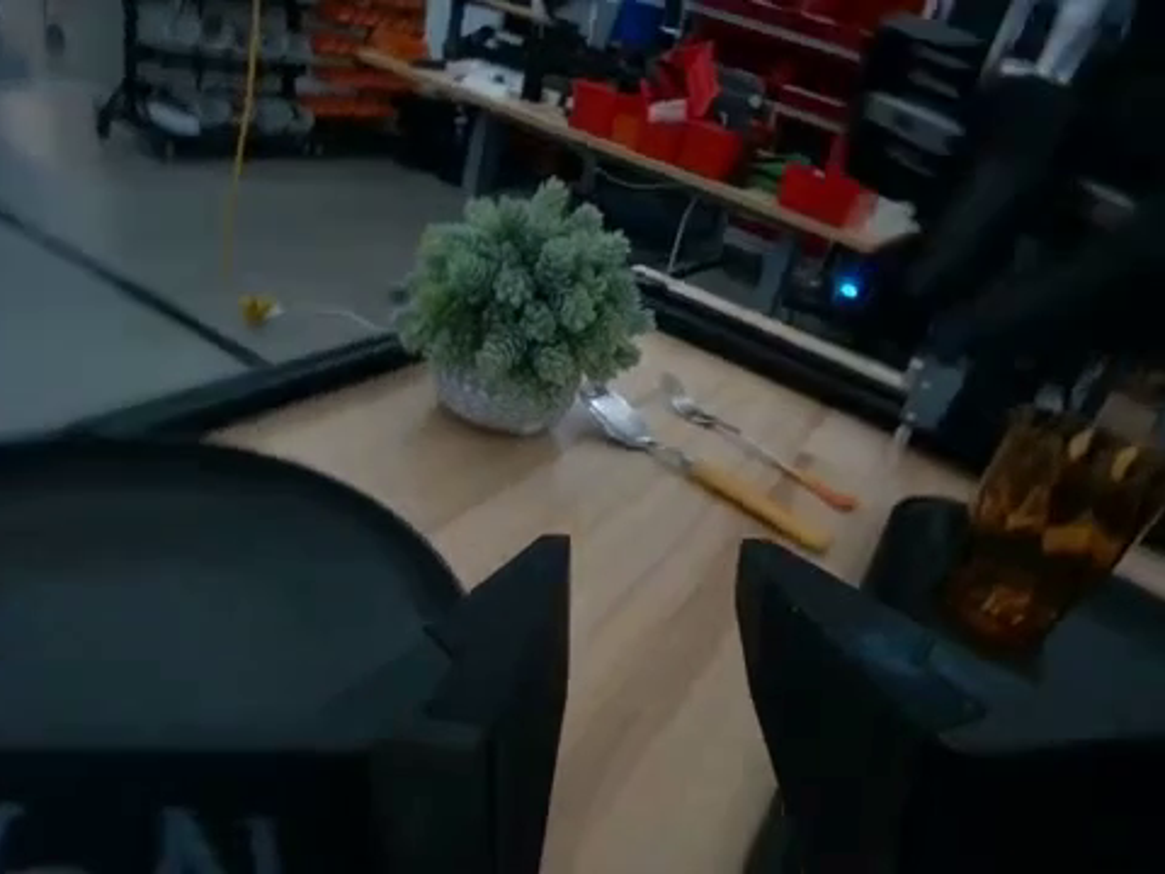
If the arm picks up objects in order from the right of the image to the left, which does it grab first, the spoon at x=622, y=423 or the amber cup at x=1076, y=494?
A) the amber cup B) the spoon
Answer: A
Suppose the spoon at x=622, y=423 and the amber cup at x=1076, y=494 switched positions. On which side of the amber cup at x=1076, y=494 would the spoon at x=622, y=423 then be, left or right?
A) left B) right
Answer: B
